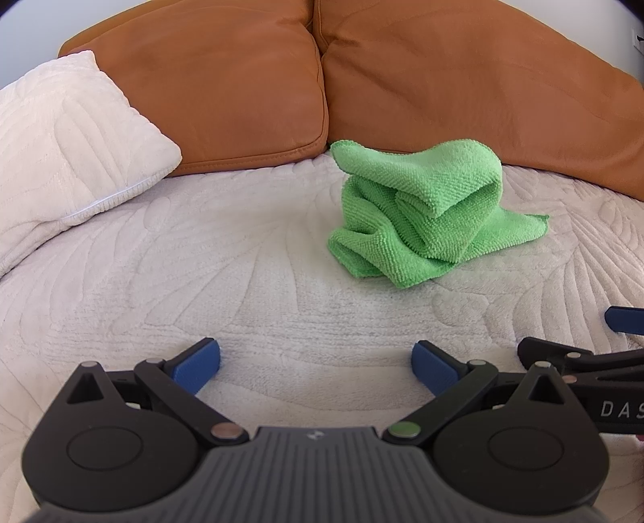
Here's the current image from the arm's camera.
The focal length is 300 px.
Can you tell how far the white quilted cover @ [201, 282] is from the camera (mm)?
approx. 182 mm
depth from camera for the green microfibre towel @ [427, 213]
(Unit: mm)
approx. 162 mm
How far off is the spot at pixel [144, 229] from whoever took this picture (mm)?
approx. 240 mm
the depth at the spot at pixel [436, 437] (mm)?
approx. 60 mm
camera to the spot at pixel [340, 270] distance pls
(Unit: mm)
approx. 192 mm
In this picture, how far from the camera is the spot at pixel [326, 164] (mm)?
approx. 341 mm
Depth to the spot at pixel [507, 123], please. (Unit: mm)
approx. 345 mm
